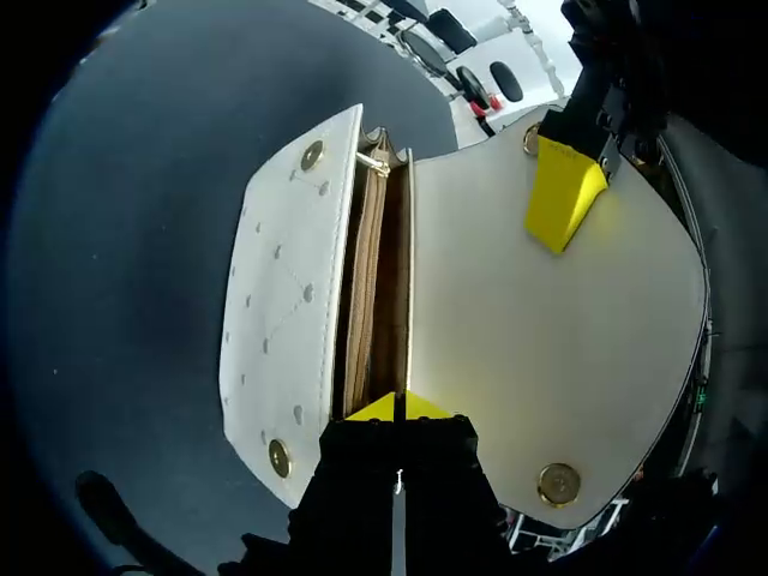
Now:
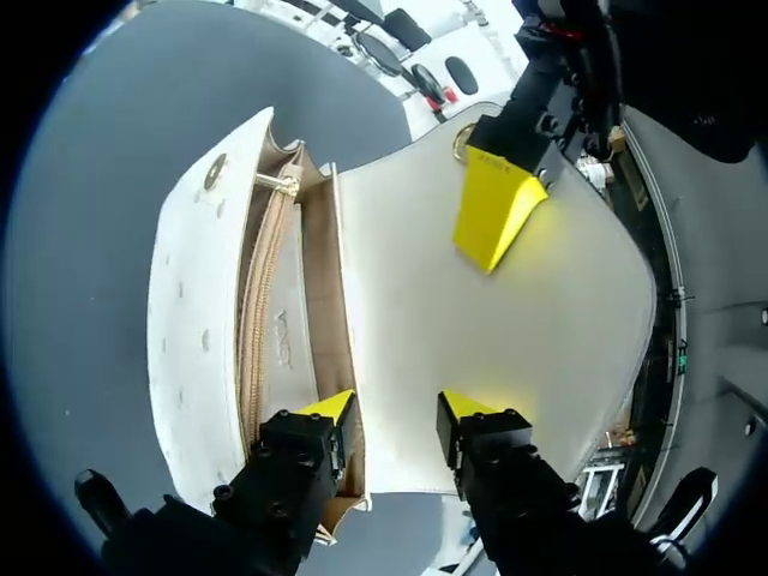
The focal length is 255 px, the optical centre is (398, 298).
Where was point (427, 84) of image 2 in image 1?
[472, 88]
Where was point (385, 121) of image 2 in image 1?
[434, 120]
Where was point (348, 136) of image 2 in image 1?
[396, 130]
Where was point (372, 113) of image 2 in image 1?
[421, 110]
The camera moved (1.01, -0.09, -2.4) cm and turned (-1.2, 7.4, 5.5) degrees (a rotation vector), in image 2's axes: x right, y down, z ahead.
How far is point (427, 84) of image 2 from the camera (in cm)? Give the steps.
Match in image 1: (472, 88)
Lens distortion: too large to triangulate
Depth ≈ 106.4 cm
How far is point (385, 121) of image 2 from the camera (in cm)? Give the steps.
Match in image 1: (434, 120)
Lens distortion: too large to triangulate
Depth ≈ 44.1 cm
